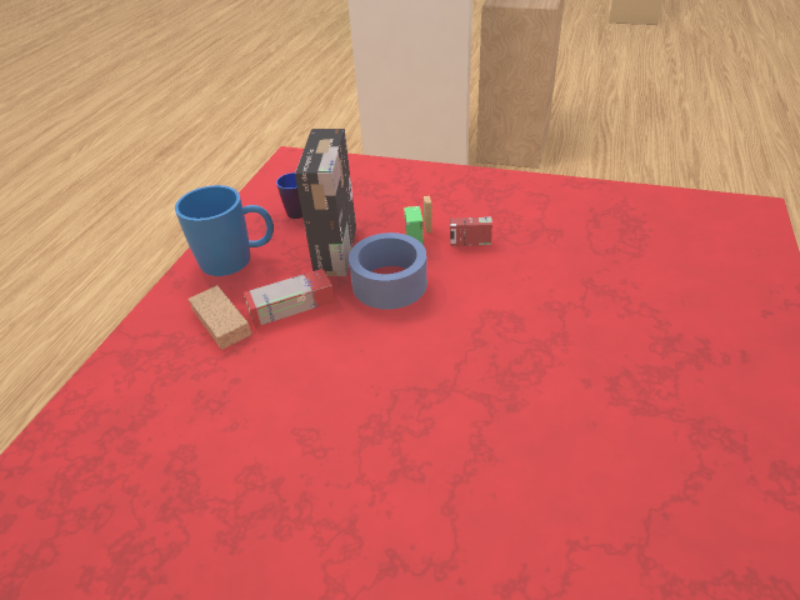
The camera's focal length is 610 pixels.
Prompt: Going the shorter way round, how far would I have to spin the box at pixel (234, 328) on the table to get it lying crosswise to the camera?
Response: 53 degrees

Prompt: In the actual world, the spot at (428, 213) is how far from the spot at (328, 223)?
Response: 167 millimetres

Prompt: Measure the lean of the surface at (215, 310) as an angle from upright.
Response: 90 degrees

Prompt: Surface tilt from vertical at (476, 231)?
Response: 1 degree

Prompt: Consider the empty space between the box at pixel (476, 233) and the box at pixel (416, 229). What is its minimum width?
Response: 39 millimetres

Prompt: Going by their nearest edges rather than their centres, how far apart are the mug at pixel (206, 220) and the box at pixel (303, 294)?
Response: 80 millimetres

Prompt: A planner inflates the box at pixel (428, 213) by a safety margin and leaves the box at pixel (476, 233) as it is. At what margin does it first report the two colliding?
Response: 30 millimetres

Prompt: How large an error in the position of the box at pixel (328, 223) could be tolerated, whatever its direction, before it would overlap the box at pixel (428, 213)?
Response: 102 millimetres

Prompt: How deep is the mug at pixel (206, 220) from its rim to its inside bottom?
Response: 93 millimetres

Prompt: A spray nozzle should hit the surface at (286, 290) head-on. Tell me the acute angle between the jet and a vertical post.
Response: 1 degree

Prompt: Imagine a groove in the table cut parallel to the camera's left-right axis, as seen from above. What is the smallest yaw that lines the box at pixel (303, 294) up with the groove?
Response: 24 degrees

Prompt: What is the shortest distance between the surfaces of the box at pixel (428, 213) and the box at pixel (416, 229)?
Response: 8 millimetres

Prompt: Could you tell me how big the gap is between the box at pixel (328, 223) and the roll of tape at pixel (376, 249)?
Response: 12 millimetres

